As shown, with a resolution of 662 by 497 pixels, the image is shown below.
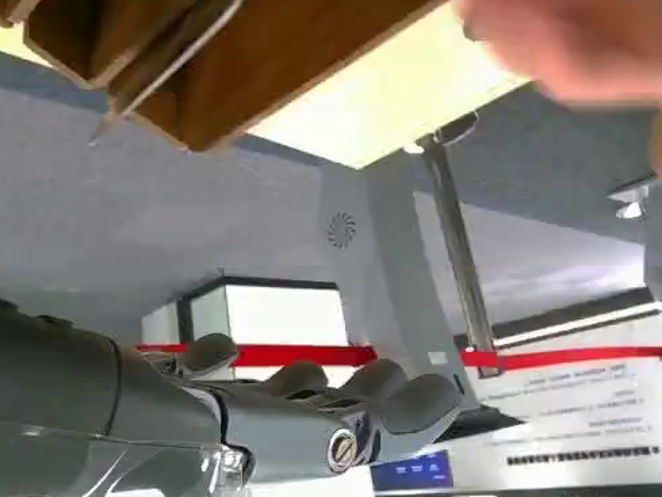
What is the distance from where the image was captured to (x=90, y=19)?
0.541ft

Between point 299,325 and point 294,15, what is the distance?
3763 millimetres

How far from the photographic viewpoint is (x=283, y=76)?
0.154 m

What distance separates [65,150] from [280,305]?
6.968 ft

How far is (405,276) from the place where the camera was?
1389 mm

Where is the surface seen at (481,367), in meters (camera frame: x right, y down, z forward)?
(0.429, 0.342, 1.719)

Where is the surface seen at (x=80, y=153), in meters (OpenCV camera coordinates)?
(-0.835, -0.315, 1.895)

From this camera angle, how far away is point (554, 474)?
7.468m

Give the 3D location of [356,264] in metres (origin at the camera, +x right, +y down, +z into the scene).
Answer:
(0.059, 0.038, 1.418)

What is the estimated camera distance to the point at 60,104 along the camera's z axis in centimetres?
162.1

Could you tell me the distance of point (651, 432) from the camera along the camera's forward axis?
675.4cm

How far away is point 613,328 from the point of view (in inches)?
276.19

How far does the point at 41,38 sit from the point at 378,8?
92 mm

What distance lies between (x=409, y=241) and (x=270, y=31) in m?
1.305

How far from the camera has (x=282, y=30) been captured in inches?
6.18

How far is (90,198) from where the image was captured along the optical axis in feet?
7.312
